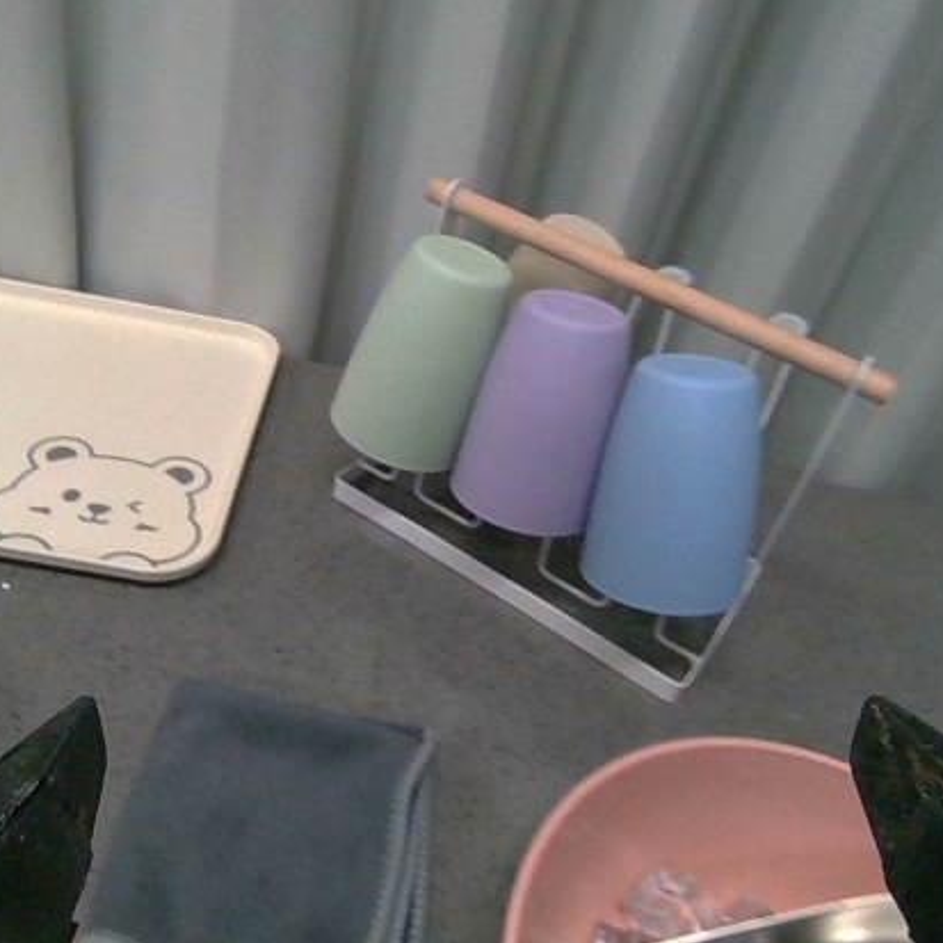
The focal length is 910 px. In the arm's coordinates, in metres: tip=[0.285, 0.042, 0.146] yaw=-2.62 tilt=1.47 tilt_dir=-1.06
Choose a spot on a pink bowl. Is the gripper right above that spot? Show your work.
Pink bowl: pixel (683, 836)
Going straight down, the gripper lands: below the image
Offset right in the image ~ 0.133 m
Offset up in the image ~ 0.138 m
Image right, in the arm's axes = (cos(yaw), sin(yaw)) = (cos(-2.62), sin(-2.62)) = (-0.867, -0.498)
Image up, in the arm's axes = (-sin(yaw), cos(yaw)) = (0.498, -0.867)
Move = offset right * image right + offset up * image up = 0.133 * (-0.867, -0.498) + 0.138 * (0.498, -0.867) = (-0.047, -0.186) m
Target = tip + move = (0.285, 0.042) + (-0.047, -0.186) = (0.238, -0.144) m
Distance to move = sqrt((-0.047)**2 + (-0.186)**2) = 0.192 m
Lined up (within 0.02 m)? 0.192 >= 0.02, so no
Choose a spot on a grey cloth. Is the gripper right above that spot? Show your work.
Grey cloth: pixel (261, 852)
Going straight down, the gripper lands: below the image
Offset right in the image ~ -0.024 m
Offset up in the image ~ 0.144 m
Image right, in the arm's axes = (cos(yaw), sin(yaw)) = (cos(-2.62), sin(-2.62)) = (-0.867, -0.498)
Image up, in the arm's axes = (-sin(yaw), cos(yaw)) = (0.498, -0.867)
Move = offset right * image right + offset up * image up = -0.024 * (-0.867, -0.498) + 0.144 * (0.498, -0.867) = (0.093, -0.113) m
Target = tip + move = (0.285, 0.042) + (0.093, -0.113) = (0.378, -0.071) m
Distance to move = sqrt(0.093**2 + (-0.113)**2) = 0.146 m
Lined up (within 0.02 m)? 0.146 >= 0.02, so no
